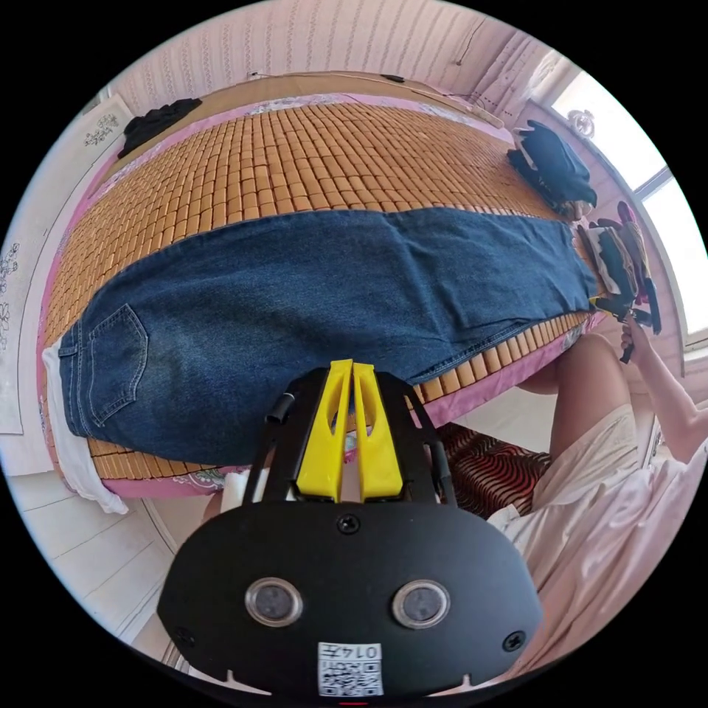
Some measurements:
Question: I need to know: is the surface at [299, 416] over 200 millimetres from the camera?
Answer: Nope.

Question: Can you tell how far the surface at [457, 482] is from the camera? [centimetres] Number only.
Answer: 38.2

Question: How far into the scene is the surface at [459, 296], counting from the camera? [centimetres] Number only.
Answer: 23.5

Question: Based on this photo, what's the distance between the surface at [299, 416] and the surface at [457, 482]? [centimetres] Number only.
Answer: 45.7

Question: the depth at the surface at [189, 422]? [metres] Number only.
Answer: 0.159

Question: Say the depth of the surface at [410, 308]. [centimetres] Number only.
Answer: 22.2

